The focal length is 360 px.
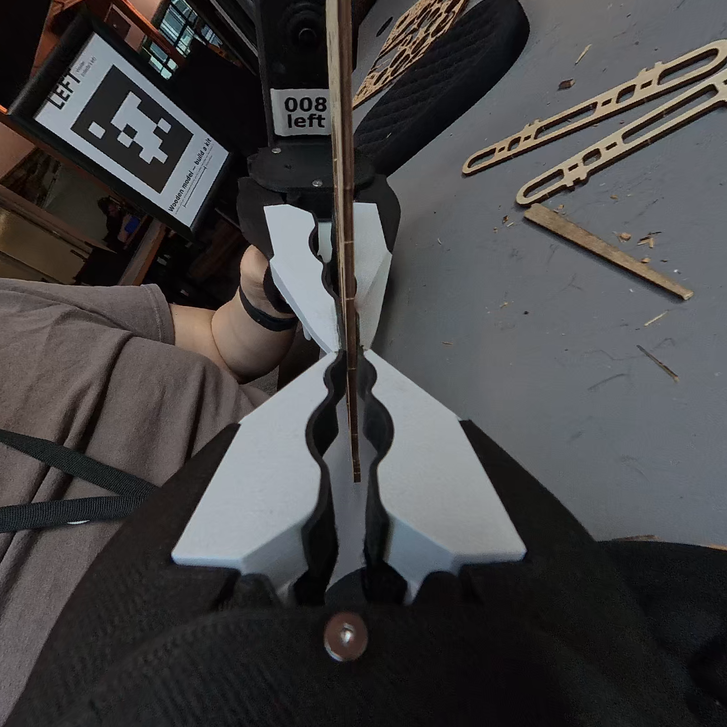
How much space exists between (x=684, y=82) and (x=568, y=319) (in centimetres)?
12.1

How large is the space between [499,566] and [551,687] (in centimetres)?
1.9

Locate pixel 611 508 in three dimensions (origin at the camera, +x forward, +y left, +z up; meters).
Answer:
(0.118, -0.080, -0.048)

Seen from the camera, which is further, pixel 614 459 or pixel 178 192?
pixel 178 192

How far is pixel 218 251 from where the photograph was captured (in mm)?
3454

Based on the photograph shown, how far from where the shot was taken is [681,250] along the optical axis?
143mm

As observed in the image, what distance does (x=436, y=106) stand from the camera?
1.007 feet

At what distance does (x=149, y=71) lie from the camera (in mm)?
700

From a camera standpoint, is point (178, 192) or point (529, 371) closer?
point (529, 371)

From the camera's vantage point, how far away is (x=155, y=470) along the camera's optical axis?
0.270m

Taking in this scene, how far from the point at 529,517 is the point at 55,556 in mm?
276

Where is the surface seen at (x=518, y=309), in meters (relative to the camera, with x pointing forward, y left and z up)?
(0.180, -0.074, 0.025)

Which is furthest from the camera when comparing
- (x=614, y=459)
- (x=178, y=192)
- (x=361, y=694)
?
(x=178, y=192)

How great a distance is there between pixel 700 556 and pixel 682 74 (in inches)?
8.36

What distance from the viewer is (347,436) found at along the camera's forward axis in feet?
0.727

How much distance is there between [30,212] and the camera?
4691mm

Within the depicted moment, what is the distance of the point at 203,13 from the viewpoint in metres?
1.130

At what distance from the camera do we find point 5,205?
15.137 ft

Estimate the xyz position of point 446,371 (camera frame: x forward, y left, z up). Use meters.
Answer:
(0.192, -0.043, -0.005)

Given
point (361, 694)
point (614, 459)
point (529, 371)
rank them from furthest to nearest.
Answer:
point (529, 371), point (614, 459), point (361, 694)

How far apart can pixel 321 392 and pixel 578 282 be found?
12.9 cm

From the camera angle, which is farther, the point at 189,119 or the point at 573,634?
the point at 189,119

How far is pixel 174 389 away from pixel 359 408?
21.0 centimetres
